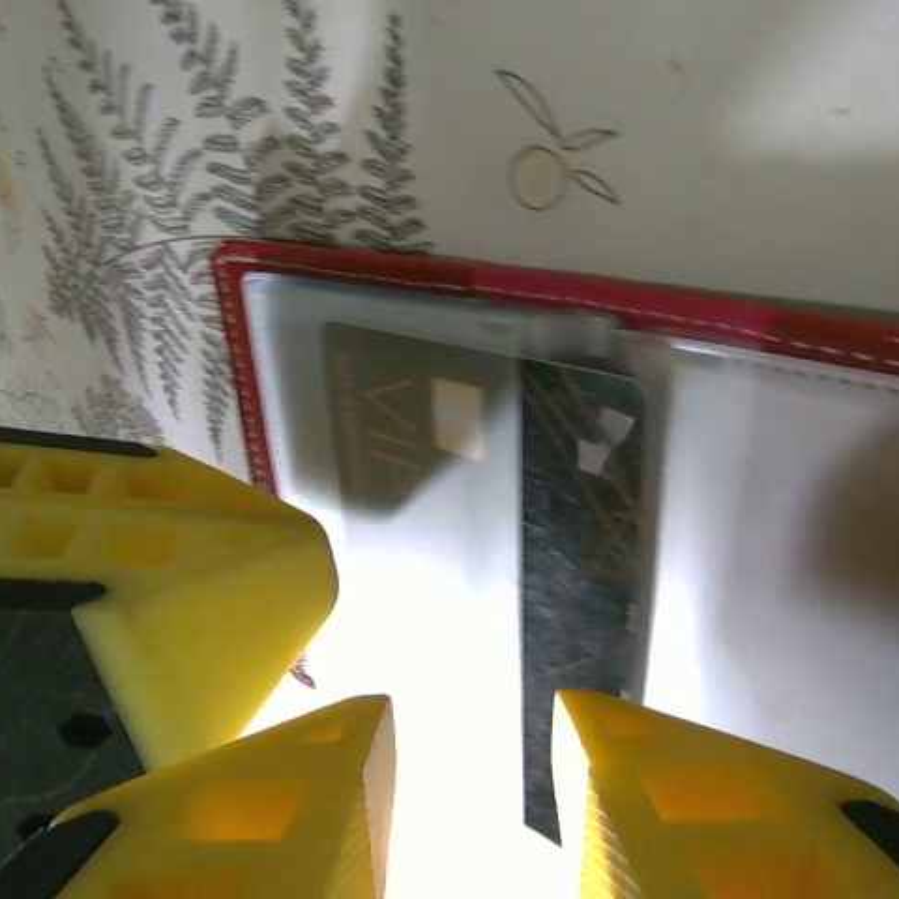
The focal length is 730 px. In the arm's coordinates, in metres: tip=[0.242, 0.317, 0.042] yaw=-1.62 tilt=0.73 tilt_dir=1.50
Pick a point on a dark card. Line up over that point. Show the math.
Dark card: pixel (583, 506)
Spot straight below the gripper: (584, 632)
Offset right in the picture: about 0.000 m
Offset up in the picture: about 0.022 m
Picture right, in the arm's axes = (cos(yaw), sin(yaw)) = (cos(-1.62), sin(-1.62)) = (-0.049, -0.999)
Picture up, in the arm's axes = (-sin(yaw), cos(yaw)) = (0.999, -0.049)
Move = offset right * picture right + offset up * picture up = 0.000 * (-0.049, -0.999) + 0.022 * (0.999, -0.049) = (0.022, -0.001) m
Target = tip + move = (0.242, 0.317) + (0.022, -0.001) = (0.264, 0.316) m
Length of the move = sqrt(0.022^2 + (-0.001)^2) = 0.022 m
Lined up already (within 0.02 m)? 0.022 >= 0.02, so no
